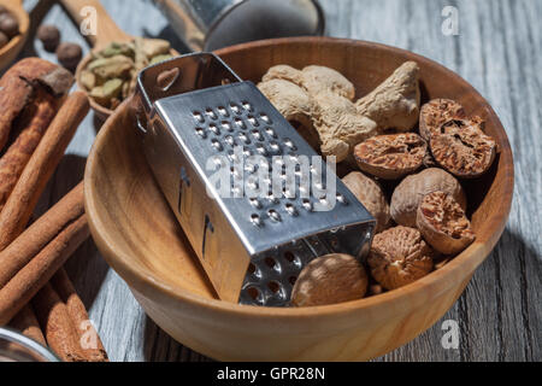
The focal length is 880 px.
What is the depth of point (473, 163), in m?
0.294
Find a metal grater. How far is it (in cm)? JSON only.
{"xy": [241, 222], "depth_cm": 26.9}
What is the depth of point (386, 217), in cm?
29.7
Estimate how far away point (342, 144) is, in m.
0.310
